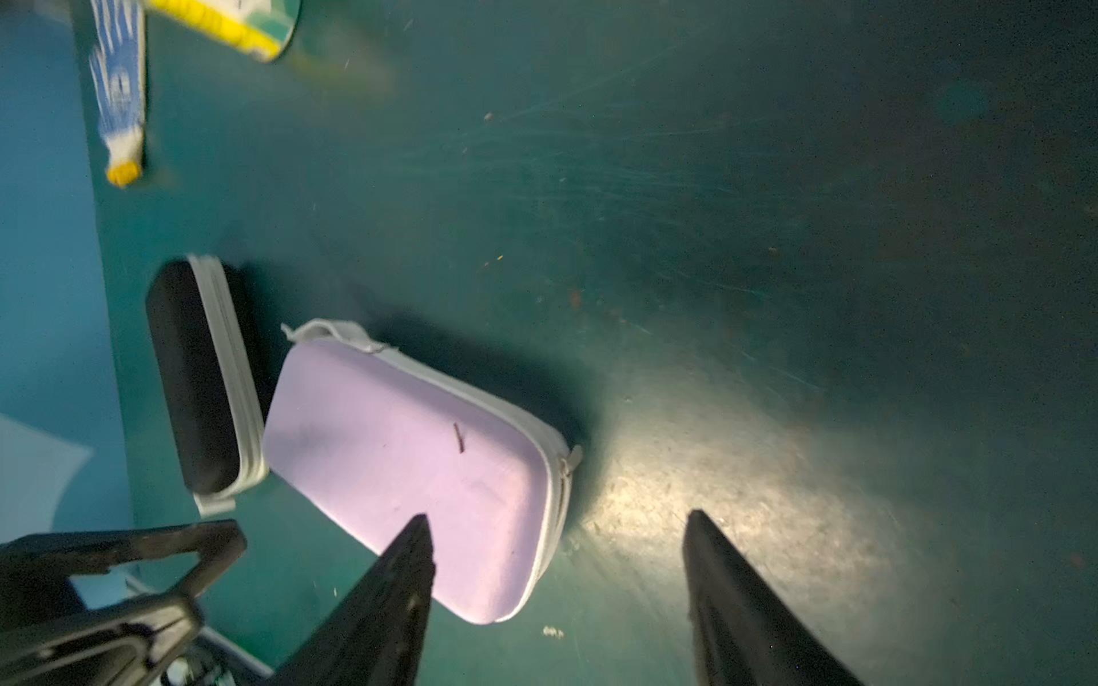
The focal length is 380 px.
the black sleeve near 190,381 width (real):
7 centimeters
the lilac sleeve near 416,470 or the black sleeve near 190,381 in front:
the lilac sleeve
